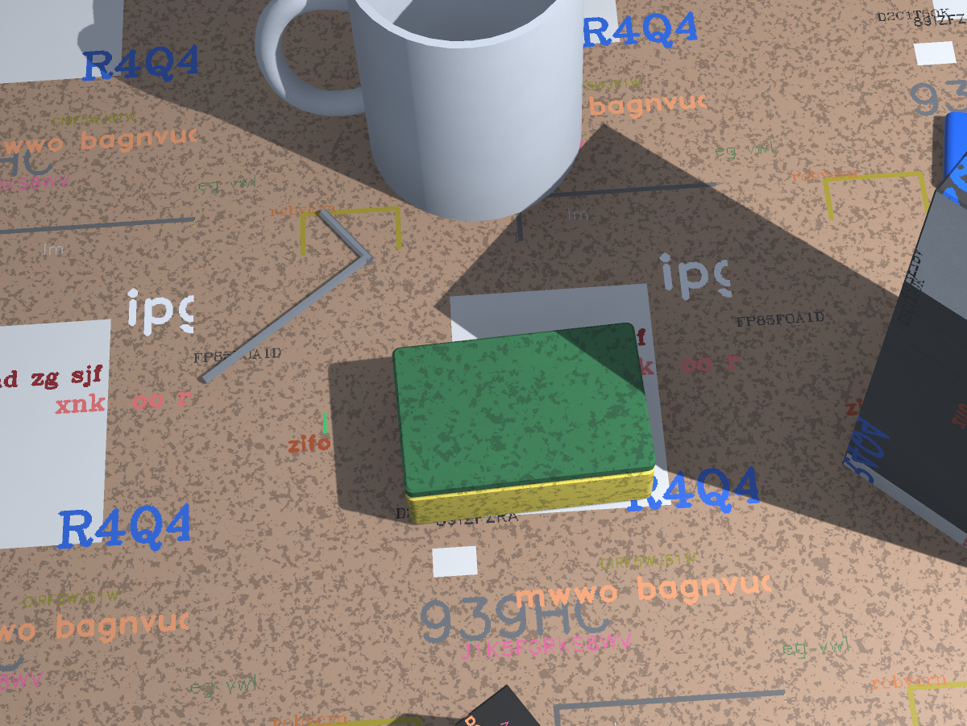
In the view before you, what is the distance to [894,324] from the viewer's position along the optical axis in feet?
1.870

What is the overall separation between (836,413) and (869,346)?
3.1 cm

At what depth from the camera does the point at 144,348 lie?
69.8cm

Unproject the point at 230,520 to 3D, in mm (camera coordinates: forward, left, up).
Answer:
(665, 91, -57)

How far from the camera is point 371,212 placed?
722 millimetres

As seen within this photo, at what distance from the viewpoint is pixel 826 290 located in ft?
2.294

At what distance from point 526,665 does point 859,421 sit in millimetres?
142

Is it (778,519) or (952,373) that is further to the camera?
(778,519)

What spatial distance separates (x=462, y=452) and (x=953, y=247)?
0.196 metres

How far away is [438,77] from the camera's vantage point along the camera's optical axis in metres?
0.636

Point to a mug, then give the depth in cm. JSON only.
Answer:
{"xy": [453, 96], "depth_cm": 64.5}

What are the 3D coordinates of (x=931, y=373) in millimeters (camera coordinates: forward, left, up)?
(577, -140, -3)

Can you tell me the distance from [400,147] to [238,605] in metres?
0.179

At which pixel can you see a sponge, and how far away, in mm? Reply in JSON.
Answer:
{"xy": [523, 423], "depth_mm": 644}

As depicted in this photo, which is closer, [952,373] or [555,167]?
[952,373]

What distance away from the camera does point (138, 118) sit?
2.449 ft

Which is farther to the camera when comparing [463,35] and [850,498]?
[463,35]

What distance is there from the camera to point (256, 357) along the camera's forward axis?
69.5 centimetres

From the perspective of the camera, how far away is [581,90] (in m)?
0.703
